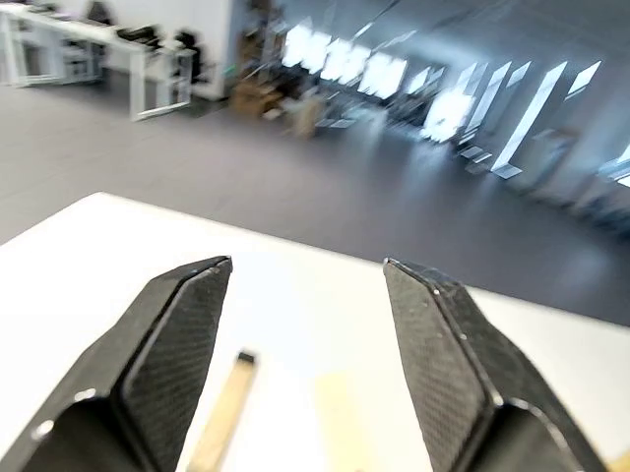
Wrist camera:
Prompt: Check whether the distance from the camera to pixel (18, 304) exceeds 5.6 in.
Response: yes

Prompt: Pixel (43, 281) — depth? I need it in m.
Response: 0.344 m

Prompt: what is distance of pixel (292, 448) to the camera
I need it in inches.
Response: 10.5 in

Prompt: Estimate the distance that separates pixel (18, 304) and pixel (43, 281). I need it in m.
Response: 0.038 m

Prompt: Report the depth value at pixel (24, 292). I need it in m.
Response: 0.326 m

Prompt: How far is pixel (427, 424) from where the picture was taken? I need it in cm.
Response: 6.8 cm

